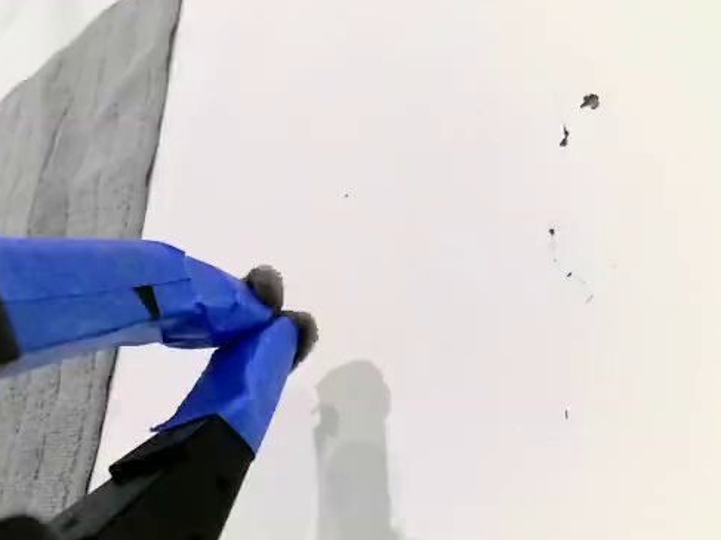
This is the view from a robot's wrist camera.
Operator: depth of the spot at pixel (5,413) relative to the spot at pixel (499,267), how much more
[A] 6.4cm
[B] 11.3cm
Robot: [B]
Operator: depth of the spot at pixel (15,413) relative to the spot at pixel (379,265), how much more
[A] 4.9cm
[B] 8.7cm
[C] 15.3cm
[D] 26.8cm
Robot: [B]
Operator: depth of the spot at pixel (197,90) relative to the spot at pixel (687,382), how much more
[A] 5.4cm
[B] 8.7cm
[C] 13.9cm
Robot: [C]
